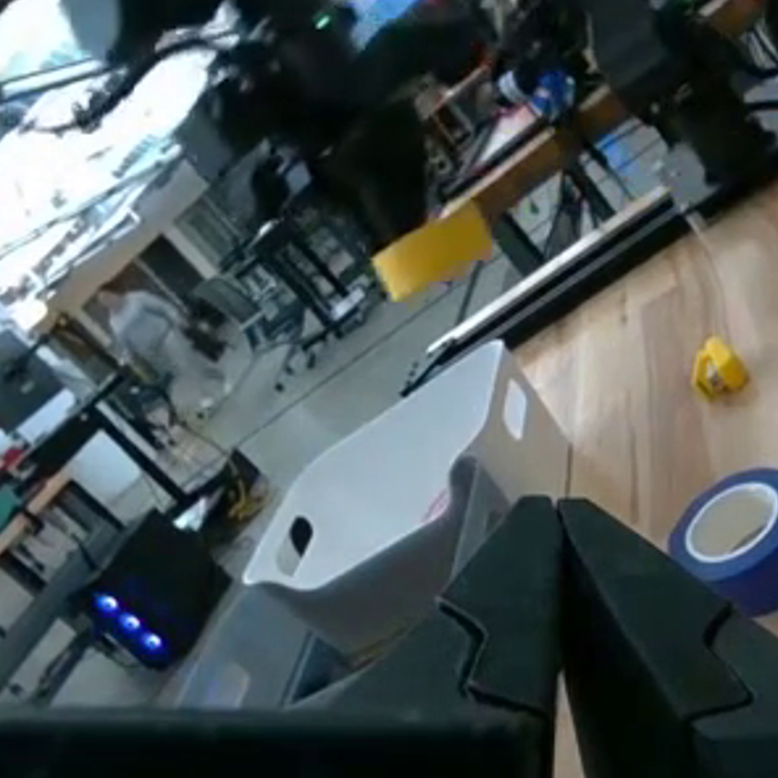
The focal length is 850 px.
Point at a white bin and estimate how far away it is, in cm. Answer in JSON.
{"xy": [369, 498], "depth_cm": 61.5}
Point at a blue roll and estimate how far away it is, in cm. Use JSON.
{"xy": [753, 529], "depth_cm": 34.5}
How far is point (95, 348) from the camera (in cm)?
469.7
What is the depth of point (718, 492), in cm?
37.3
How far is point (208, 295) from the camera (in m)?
5.052
